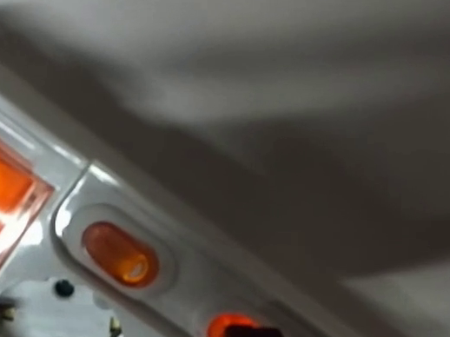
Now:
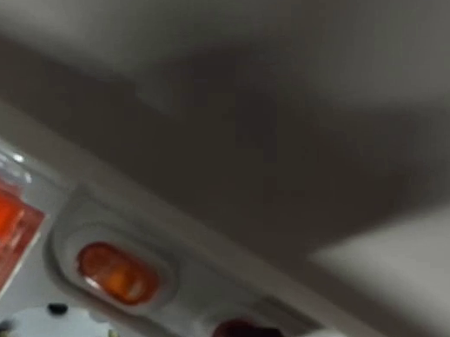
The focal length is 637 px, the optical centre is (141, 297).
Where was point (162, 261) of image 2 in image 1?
moved
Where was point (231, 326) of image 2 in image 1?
moved
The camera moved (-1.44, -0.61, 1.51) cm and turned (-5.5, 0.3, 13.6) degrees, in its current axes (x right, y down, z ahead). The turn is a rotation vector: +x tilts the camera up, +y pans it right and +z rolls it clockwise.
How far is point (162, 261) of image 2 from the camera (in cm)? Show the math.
Match in image 1: it moved, so can't triangulate
Depth by eye ≈ 15.4 cm
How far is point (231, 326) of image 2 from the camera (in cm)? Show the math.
Match in image 1: it moved, so can't triangulate
Depth by eye ≈ 16.3 cm
